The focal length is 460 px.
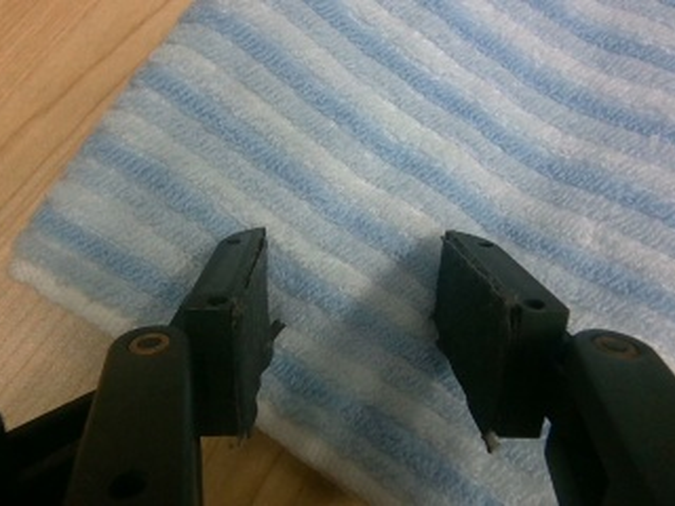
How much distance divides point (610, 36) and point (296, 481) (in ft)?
0.512

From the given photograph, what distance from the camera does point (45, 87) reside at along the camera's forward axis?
11.7cm

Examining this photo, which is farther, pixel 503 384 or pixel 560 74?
pixel 560 74

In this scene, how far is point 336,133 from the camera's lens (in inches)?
4.78

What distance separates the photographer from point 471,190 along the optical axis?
12.7cm

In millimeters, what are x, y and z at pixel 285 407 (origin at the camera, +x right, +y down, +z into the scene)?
(-11, 34, 98)

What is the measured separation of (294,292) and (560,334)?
5.2 centimetres

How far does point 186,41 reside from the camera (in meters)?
0.117

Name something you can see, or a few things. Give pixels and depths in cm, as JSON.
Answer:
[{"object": "striped cloth", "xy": [456, 159], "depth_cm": 12.7}]

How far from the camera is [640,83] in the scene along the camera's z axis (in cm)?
13.9

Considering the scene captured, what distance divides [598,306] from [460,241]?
4.2 cm

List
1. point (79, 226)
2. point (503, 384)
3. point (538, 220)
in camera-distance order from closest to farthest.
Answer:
point (503, 384), point (79, 226), point (538, 220)

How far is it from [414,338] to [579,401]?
0.038m

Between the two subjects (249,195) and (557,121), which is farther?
(557,121)

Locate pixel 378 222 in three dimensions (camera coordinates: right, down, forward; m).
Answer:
(0.011, -0.008, 0.121)

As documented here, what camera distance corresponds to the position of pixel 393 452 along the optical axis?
0.099 metres

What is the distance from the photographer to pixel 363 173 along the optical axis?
122 millimetres

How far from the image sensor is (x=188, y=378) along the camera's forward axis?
0.062 m
